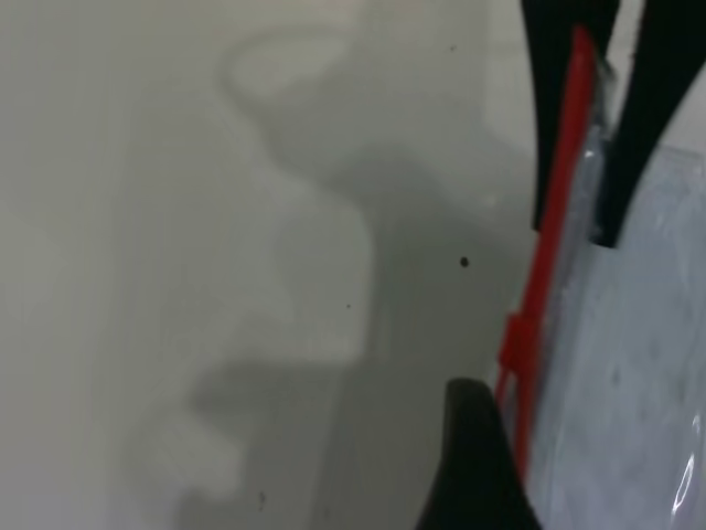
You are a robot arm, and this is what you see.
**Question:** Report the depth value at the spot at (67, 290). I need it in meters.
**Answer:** It's 0.31 m away.

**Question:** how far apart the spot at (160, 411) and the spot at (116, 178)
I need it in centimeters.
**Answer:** They're about 11 cm apart.

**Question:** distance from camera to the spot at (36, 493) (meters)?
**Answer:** About 0.29 m from the camera.

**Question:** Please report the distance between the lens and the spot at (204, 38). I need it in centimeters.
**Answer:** Looks like 33 cm.

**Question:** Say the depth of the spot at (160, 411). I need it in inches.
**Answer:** Estimated at 12 in.

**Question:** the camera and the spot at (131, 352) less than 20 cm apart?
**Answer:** no

